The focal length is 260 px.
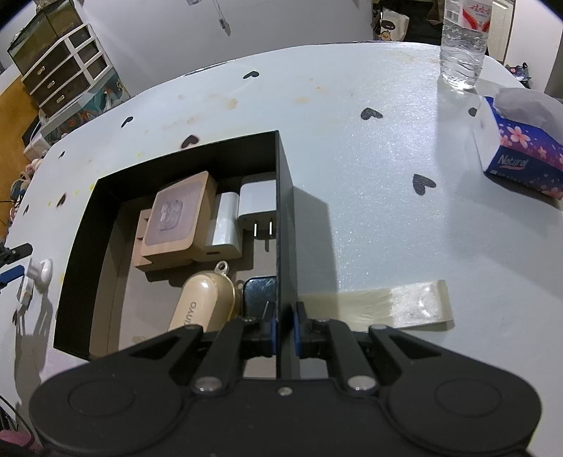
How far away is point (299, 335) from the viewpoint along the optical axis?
0.093 meters

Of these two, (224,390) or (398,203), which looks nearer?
(224,390)

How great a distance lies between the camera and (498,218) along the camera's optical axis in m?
0.192

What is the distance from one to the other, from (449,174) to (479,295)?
12.5 cm

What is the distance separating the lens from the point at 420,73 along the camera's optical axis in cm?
31.1

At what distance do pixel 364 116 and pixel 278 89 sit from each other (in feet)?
0.461

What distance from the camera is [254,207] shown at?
8.20 inches

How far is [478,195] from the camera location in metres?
0.206

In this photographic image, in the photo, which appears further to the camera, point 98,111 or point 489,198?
point 98,111

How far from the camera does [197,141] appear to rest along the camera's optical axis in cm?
31.3

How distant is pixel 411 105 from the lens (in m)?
0.277

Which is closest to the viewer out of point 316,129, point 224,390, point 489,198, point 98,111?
point 224,390

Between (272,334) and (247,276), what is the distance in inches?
4.84

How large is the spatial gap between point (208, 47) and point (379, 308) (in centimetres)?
114.9

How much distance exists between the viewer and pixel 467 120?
0.252 meters

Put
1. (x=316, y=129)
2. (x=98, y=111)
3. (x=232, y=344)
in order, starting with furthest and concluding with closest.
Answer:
(x=98, y=111) → (x=316, y=129) → (x=232, y=344)

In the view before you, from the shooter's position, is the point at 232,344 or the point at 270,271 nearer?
the point at 232,344

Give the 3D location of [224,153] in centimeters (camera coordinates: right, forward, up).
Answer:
(-5.3, 20.5, 7.6)

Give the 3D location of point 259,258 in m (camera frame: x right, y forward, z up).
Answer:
(-0.023, 0.218, -0.012)

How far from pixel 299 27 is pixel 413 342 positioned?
3.714 feet

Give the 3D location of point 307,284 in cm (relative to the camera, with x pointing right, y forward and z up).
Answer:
(1.5, 20.4, -3.2)

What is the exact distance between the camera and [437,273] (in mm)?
185

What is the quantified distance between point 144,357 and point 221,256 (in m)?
0.150
